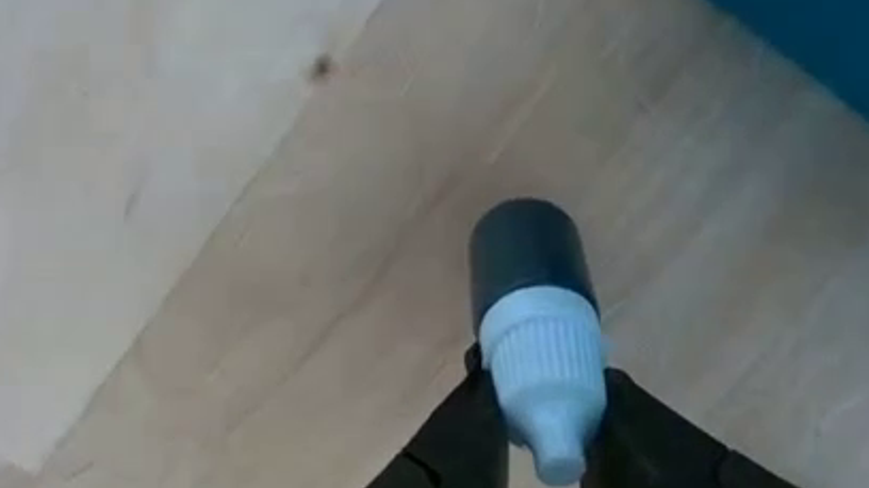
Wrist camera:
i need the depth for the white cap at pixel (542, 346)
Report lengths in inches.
3.6 inches.
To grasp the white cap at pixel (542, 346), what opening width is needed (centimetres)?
1.4 centimetres.
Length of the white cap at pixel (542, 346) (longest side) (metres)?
0.027 metres.
